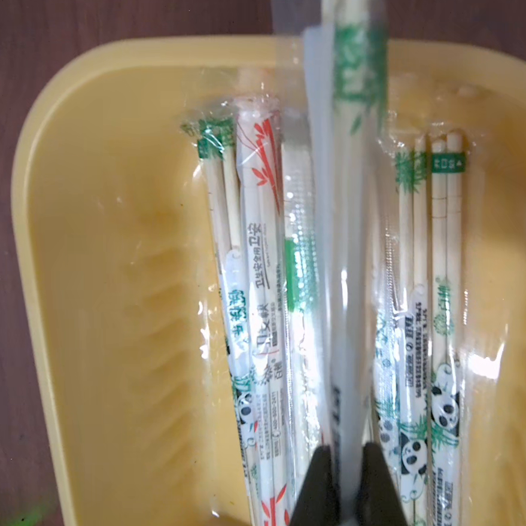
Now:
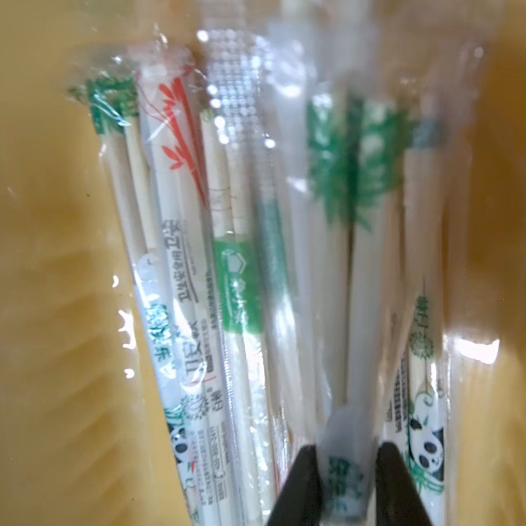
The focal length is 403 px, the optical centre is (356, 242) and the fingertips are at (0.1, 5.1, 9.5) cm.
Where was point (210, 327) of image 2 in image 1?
[277, 309]
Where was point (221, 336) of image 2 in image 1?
[285, 317]
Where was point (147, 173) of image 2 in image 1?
[238, 188]
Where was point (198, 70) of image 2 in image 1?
[282, 113]
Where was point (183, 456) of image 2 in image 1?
[247, 418]
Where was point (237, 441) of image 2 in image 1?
[291, 406]
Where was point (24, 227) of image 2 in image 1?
[129, 230]
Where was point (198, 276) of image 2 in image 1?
[271, 268]
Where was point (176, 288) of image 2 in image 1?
[254, 277]
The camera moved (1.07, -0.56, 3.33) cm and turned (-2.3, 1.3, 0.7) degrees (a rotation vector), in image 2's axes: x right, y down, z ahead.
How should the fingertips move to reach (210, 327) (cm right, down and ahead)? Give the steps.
Same point in image 1: (277, 309)
Lens distortion: small
With the camera's turn undone = (277, 309) rotated by (2.3, -1.3, -0.7) degrees = (269, 294)
Shift in x = 269 − 210 = 59 px
Pixels from centre = 269 − 356 = -87 px
Depth = (focal length × move right − pixels from centre × move ahead) ÷ shift = (403 × 1.07 − (-87) × 3.33) ÷ 59 = (431.21 − (-289.71)) ÷ 59 = 720.92 ÷ 59 = 12.2 cm
Right of the camera ≈ -4.4 cm
Down from the camera ≈ 2.4 cm
Offset = (right, down, depth) − fingertips = (-4.4, 2.4, 12.2) − (0.1, 5.1, 9.5) = (-4.5, -2.7, 2.7) cm
Between the fingers? no
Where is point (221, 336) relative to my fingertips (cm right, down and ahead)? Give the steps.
Same point in image 1: (285, 317)
Lens distortion: small
With the camera's turn undone = (285, 317) rotated by (2.3, -1.3, -0.7) degrees = (277, 302)
Shift in x = 277 − 221 = 56 px
Pixels from centre = 277 − 356 = -79 px
Depth = (focal length × move right − pixels from centre × move ahead) ÷ shift = (403 × 1.07 − (-79) × 3.33) ÷ 56 = (431.21 − (-263.07)) ÷ 56 = 694.28 ÷ 56 = 12.4 cm
Right of the camera ≈ -4.2 cm
Down from the camera ≈ 2.7 cm
Offset = (right, down, depth) − fingertips = (-4.2, 2.7, 12.4) − (0.1, 5.1, 9.5) = (-4.3, -2.4, 2.9) cm
Between the fingers? no
